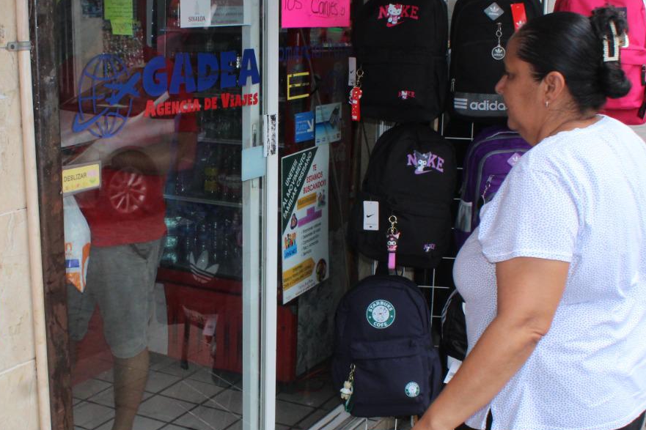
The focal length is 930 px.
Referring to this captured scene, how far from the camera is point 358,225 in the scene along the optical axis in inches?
150

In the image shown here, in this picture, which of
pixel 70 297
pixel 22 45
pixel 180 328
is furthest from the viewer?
pixel 180 328

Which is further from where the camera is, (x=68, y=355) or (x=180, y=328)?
(x=180, y=328)

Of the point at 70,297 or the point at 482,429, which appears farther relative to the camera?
the point at 70,297

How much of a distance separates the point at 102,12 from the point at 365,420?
2.21 meters

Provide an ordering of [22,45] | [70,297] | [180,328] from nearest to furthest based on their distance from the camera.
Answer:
[22,45]
[70,297]
[180,328]

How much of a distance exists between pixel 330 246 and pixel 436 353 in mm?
760

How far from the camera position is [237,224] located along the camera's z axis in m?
3.39

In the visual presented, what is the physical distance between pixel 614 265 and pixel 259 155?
58.8 inches

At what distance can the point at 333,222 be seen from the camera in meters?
4.20

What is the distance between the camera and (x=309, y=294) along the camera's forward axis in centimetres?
411

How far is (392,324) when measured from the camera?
3.62 meters

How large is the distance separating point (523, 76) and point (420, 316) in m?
1.53

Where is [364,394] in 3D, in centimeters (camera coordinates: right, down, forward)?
(16, 70, 362)

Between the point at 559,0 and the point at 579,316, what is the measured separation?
2102 mm

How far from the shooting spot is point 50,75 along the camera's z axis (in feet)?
7.16

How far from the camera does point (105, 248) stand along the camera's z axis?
116 inches

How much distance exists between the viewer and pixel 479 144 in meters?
3.71

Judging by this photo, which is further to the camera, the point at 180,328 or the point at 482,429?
the point at 180,328

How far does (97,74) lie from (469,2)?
168 cm

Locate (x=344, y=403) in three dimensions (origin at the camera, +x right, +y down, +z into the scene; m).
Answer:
(0.09, 0.74, 3.66)

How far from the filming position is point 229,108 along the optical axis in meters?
3.21

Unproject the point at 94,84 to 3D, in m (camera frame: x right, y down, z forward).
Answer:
(-0.66, -0.38, 2.64)
